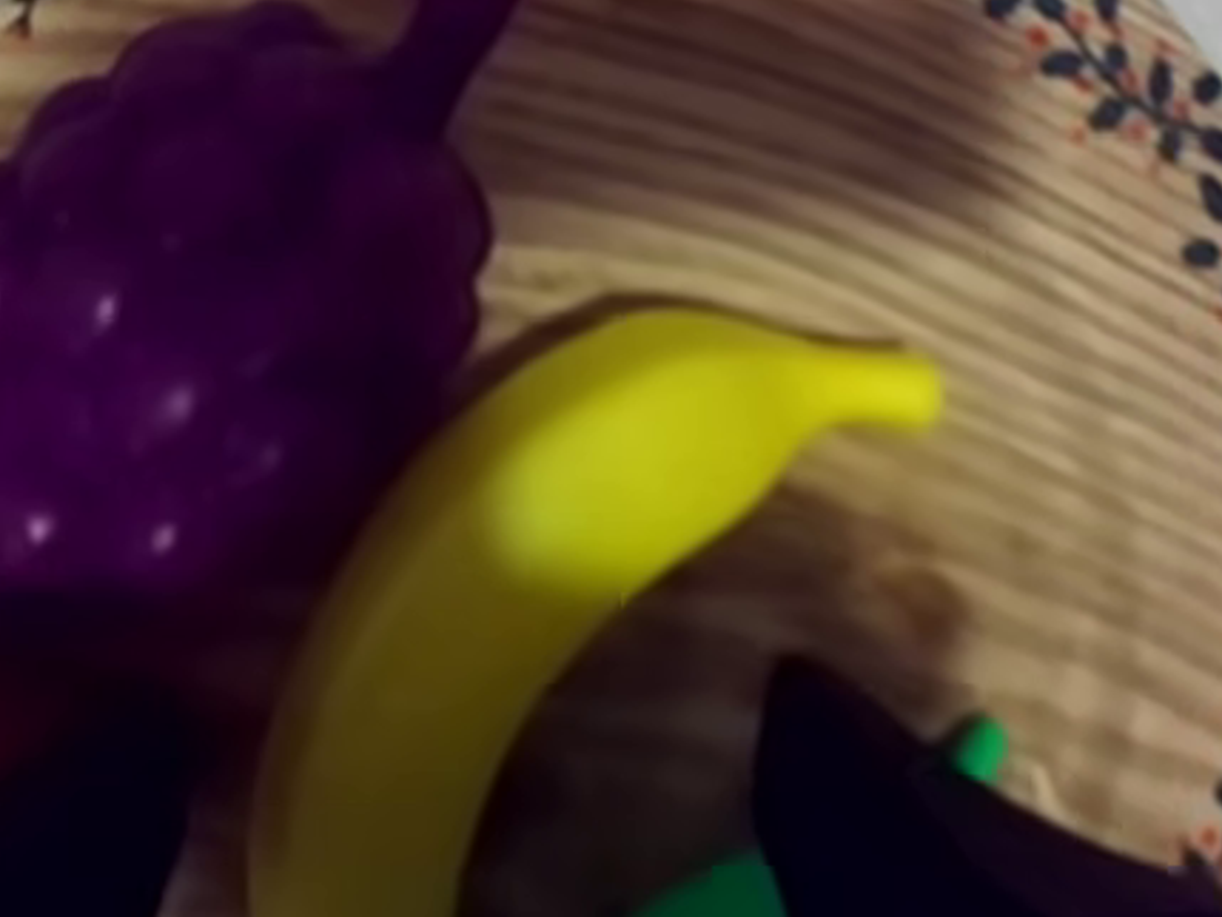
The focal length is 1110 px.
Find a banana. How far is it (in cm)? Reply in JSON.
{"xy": [633, 439], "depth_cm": 13.2}
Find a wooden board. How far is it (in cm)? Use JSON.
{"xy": [867, 149], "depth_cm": 15.3}
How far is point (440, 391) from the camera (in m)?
0.135
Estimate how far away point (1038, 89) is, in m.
0.147
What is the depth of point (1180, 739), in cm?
15.9
